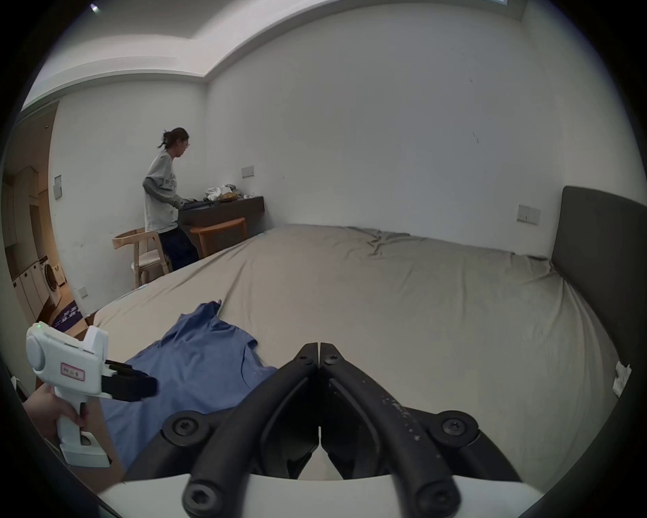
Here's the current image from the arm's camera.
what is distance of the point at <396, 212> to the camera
Roughly 45.1 in.
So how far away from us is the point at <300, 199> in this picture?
I'd estimate 57.9 in.
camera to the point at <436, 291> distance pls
Roughly 22.3 in.
